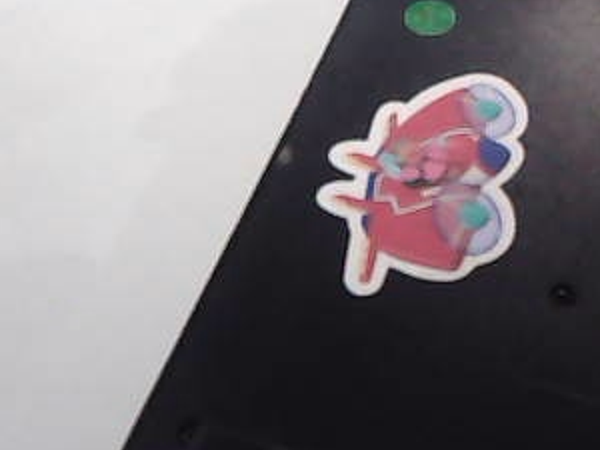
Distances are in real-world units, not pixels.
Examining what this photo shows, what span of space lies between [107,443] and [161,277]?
0.03 m

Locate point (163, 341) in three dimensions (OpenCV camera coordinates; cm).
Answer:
(-2.5, 2.2, 17.3)

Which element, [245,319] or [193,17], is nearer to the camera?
[245,319]

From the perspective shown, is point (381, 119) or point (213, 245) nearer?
point (381, 119)

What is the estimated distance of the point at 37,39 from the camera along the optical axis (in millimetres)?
215

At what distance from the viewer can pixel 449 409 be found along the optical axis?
128 millimetres

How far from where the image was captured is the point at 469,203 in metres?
0.15

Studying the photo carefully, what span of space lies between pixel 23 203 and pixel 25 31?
0.05 metres

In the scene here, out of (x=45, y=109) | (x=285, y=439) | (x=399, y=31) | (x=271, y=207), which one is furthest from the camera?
(x=45, y=109)

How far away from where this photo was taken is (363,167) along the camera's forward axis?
0.16 metres

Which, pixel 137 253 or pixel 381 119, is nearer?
pixel 381 119

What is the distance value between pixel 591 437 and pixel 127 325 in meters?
0.09

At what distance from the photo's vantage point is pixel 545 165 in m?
0.15

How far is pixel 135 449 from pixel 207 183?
0.08m

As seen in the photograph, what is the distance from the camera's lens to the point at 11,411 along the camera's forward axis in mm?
165

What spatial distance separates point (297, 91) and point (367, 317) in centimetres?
8.4

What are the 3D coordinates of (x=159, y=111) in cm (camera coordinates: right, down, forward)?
(-3.2, -2.6, 20.4)

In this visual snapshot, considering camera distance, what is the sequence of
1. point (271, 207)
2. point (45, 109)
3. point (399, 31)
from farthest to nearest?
1. point (45, 109)
2. point (399, 31)
3. point (271, 207)

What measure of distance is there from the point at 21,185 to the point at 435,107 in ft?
0.29

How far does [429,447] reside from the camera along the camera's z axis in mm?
125

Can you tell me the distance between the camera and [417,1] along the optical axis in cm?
18.2

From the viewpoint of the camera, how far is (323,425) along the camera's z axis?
0.13m

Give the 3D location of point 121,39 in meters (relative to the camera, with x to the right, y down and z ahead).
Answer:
(-0.042, -0.044, 0.216)
